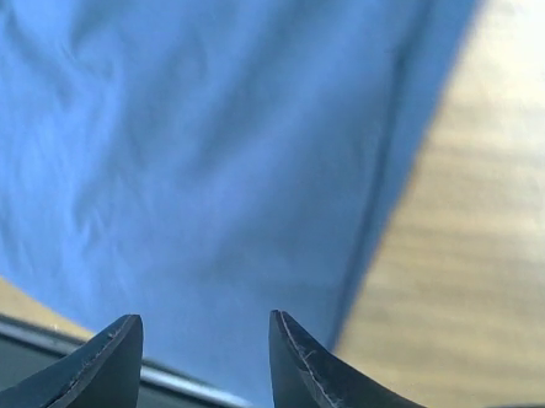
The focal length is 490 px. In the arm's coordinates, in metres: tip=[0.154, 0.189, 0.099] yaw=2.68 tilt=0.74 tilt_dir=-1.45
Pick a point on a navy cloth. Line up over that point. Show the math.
Navy cloth: at (176, 144)
Going straight down, the gripper lands at: (283, 265)
Error right in the picture ≈ -0.054 m
Error up in the picture ≈ 0.050 m
Picture right, in the arm's axes = (cos(yaw), sin(yaw)) = (cos(2.68), sin(2.68)) = (-0.895, 0.445)
Picture up, in the arm's axes = (-sin(yaw), cos(yaw)) = (-0.445, -0.895)
Move = error right × picture right + error up × picture up = -0.054 × (-0.895, 0.445) + 0.050 × (-0.445, -0.895) = (0.026, -0.069) m
Goal = tip + move = (0.154, 0.189) + (0.026, -0.069) = (0.180, 0.120) m
Distance to move = √(0.026² + (-0.069)²) = 0.074 m
Lined up to begin with (within 0.02 m)? 0.074 ≥ 0.02, so no
